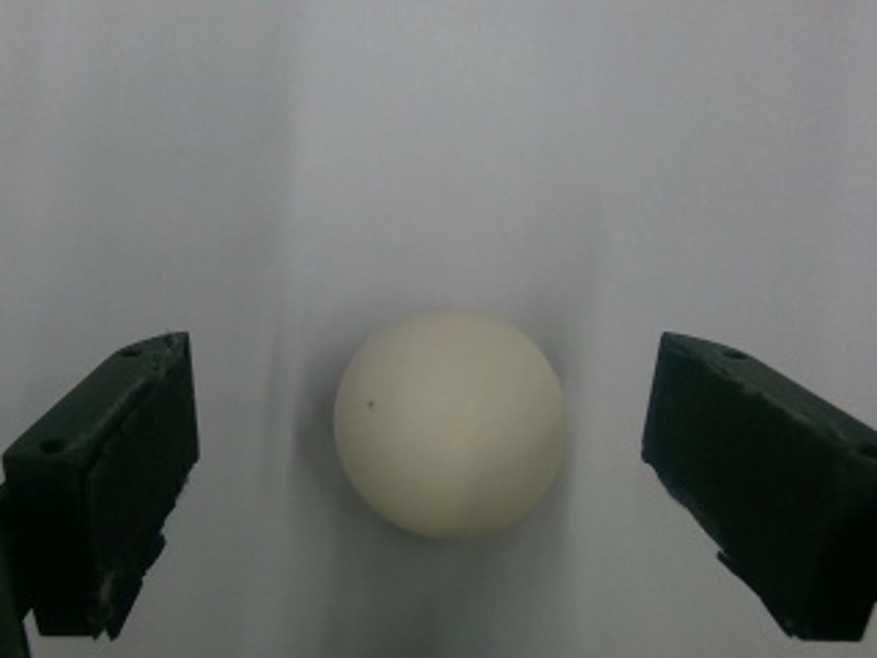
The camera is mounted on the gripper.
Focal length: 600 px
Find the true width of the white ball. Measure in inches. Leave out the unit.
1.5
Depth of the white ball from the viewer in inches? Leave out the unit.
3.5
